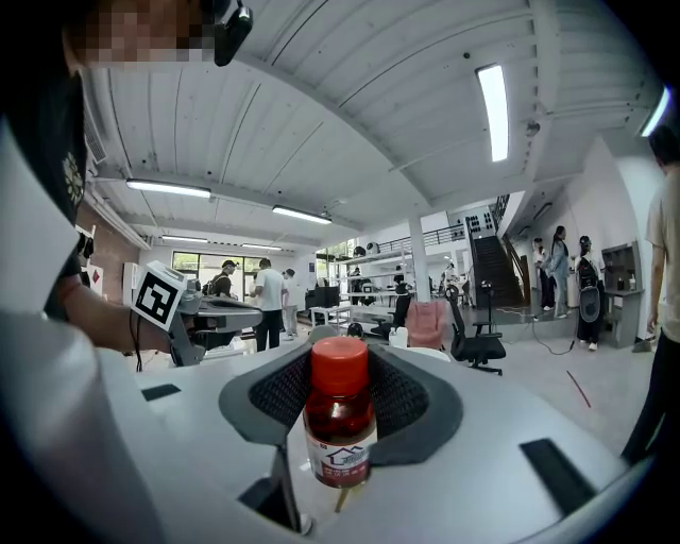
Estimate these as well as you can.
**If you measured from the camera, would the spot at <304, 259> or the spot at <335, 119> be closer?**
The spot at <335, 119>.

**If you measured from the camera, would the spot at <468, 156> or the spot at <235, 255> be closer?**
The spot at <468, 156>.

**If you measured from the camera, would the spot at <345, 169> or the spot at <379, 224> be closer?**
The spot at <345, 169>.

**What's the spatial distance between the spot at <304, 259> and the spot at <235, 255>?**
261 cm.

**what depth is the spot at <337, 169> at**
212 cm.

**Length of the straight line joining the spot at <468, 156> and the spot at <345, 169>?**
179 cm.

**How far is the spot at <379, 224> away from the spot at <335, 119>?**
300 cm.

